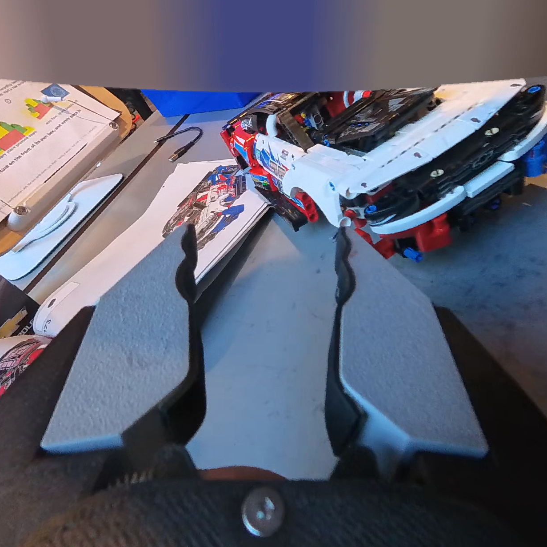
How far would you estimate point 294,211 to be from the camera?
10.25 inches

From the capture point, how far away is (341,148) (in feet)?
0.761

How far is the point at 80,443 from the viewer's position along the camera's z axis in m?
0.062

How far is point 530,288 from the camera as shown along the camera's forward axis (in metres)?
0.174

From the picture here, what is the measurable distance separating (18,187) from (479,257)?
46.8 centimetres

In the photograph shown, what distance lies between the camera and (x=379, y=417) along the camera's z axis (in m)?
0.067

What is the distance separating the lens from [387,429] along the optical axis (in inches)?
2.58

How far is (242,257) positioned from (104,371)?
0.218 m

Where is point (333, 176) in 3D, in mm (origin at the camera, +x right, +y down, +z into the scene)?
(31, -51, 184)

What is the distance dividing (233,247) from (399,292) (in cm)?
19.5

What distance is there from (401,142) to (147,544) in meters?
0.186

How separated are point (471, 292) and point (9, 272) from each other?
0.553 m

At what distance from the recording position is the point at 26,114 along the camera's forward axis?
1.479 feet

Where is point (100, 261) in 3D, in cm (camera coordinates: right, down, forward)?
(-17.7, -1.4, 36.5)

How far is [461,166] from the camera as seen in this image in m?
0.158

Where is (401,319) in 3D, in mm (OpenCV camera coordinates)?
(31, 11, 89)

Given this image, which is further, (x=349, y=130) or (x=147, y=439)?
(x=349, y=130)

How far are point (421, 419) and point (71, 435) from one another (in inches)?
2.46

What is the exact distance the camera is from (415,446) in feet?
0.208
